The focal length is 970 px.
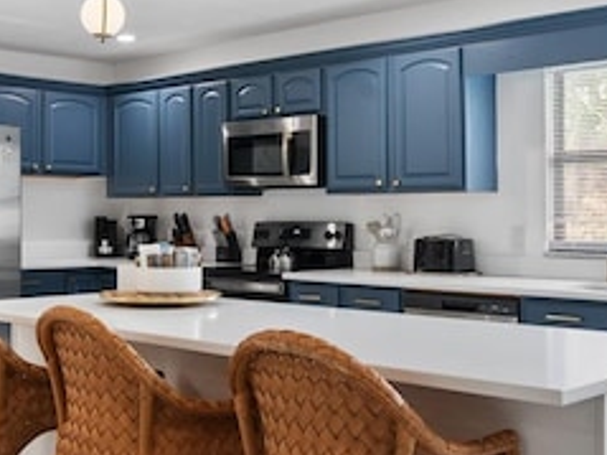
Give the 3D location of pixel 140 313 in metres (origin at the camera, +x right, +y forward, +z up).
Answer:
(-0.50, 2.92, -0.26)

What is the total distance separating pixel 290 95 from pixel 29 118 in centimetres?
182

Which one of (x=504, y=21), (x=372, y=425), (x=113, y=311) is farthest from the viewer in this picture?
(x=504, y=21)

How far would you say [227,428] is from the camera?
95.1 inches

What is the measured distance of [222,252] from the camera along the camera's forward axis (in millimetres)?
6525

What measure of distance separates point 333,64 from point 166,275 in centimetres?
282

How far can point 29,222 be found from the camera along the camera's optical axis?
22.0 ft

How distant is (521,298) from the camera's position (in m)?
4.46

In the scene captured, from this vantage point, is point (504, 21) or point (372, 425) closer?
point (372, 425)

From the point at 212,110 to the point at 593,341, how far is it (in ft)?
13.7

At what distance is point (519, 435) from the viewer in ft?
7.10

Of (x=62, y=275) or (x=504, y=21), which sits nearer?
(x=504, y=21)

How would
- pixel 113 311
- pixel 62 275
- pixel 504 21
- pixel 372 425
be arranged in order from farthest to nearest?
pixel 62 275, pixel 504 21, pixel 113 311, pixel 372 425

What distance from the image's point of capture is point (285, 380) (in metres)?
1.97

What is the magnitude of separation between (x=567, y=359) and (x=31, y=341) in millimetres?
1954

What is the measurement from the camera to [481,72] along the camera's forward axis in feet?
16.7

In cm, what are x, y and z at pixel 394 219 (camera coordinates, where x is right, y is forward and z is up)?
(52, 574, 4)

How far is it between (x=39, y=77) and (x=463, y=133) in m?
3.13

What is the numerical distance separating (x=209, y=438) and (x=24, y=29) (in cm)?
409

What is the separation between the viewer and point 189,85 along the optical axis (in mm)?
6424

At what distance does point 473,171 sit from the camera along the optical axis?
5174mm

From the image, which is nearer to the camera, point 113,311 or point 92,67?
point 113,311

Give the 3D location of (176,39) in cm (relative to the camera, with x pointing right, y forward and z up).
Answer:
(-83, 627, 122)
